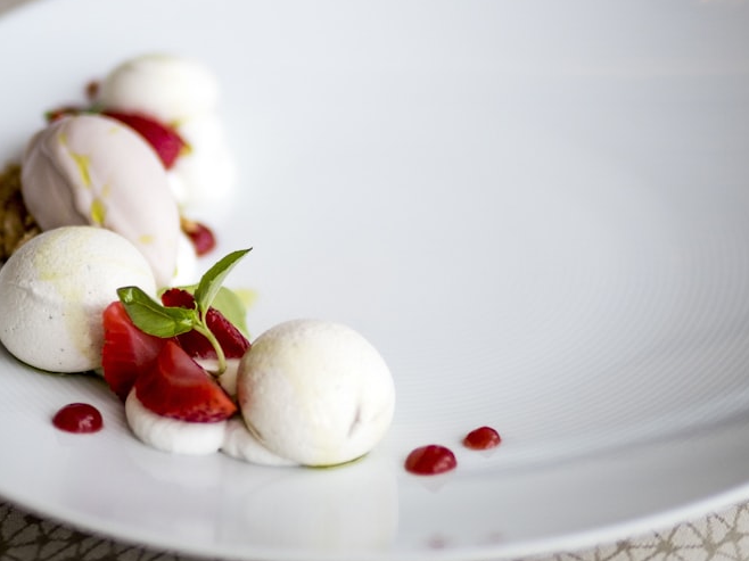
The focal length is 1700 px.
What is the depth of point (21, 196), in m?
0.456
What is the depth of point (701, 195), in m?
0.472
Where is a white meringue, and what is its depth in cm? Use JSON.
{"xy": [64, 295], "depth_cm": 38.6}
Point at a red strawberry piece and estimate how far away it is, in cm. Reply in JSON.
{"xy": [182, 388], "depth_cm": 36.5}
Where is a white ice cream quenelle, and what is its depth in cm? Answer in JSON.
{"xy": [103, 187], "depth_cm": 43.1}
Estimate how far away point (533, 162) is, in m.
0.494
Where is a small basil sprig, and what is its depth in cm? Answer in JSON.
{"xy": [181, 314], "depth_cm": 37.4}
